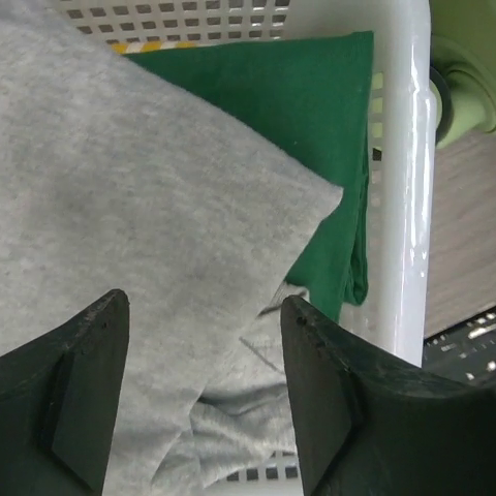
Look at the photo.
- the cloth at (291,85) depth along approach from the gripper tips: 3.2 inches
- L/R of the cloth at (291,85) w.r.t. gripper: right
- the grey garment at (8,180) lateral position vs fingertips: 2.8 inches left
